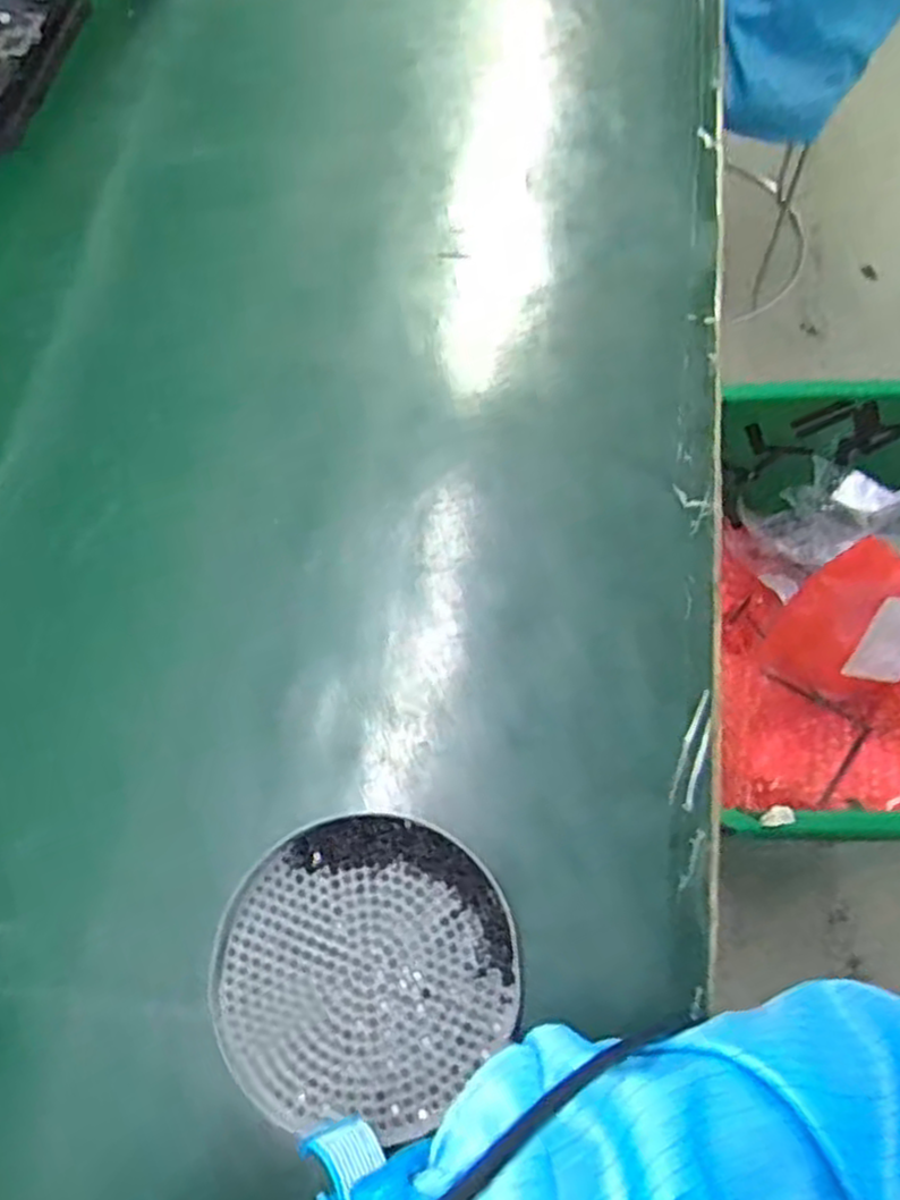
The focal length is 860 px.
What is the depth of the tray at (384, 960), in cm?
33.3
